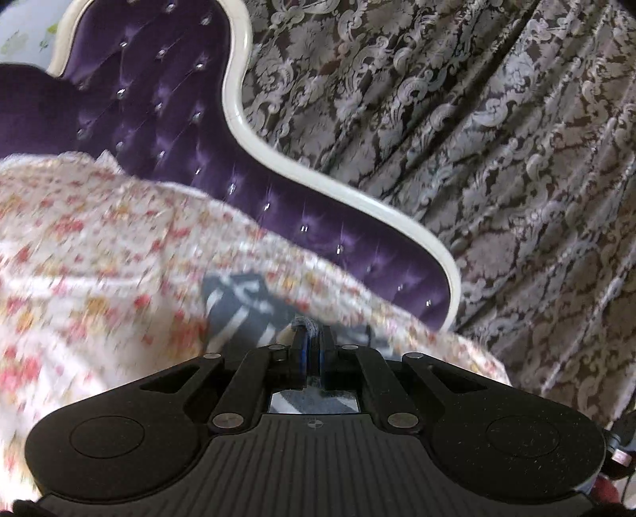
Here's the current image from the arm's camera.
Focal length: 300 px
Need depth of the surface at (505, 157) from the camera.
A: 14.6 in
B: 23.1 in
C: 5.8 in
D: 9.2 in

B: 23.1 in

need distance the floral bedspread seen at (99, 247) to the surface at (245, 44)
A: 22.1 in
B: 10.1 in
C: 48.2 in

A: 22.1 in

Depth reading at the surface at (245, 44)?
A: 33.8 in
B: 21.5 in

B: 21.5 in

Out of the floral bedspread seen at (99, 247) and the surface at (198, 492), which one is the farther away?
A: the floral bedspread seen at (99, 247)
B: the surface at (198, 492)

A: the floral bedspread seen at (99, 247)

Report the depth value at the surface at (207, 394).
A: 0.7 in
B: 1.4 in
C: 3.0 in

C: 3.0 in

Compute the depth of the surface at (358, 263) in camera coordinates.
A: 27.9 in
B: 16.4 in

A: 27.9 in

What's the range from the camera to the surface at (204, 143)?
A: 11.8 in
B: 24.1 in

B: 24.1 in

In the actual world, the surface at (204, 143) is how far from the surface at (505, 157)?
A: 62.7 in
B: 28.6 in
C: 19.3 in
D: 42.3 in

B: 28.6 in

